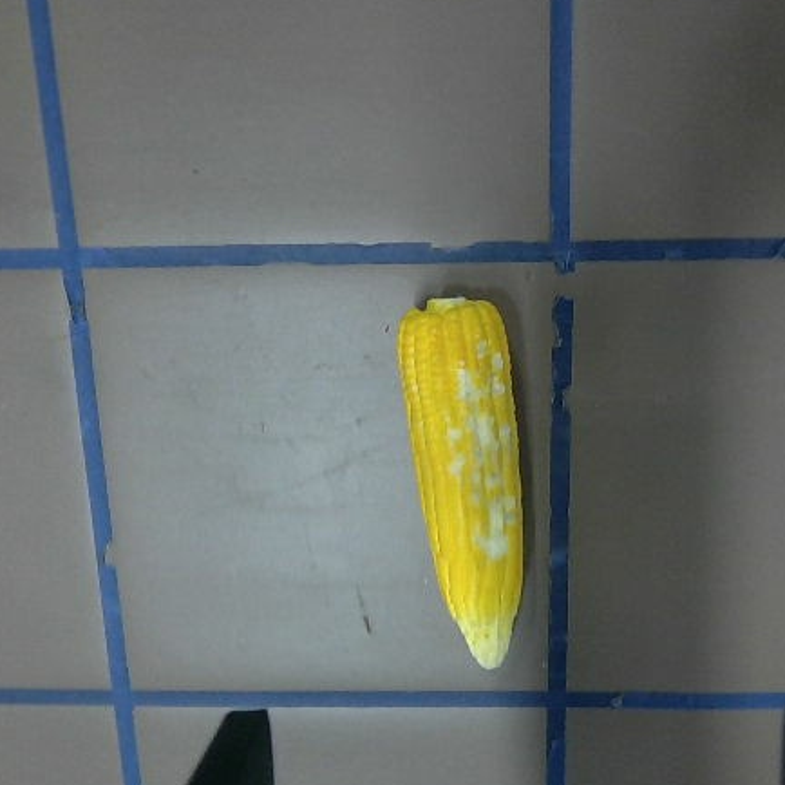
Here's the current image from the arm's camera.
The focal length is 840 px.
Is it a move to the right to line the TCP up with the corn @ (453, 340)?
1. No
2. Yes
1
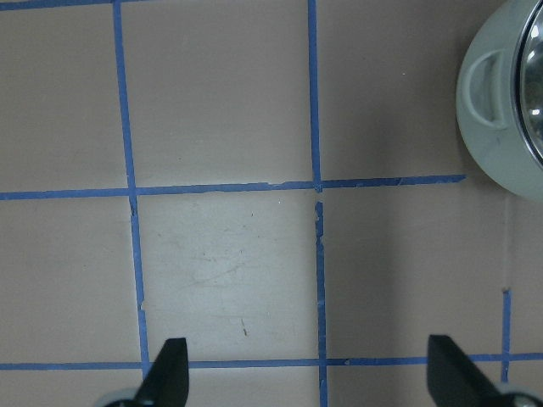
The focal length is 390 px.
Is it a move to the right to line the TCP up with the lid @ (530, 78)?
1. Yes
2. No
1
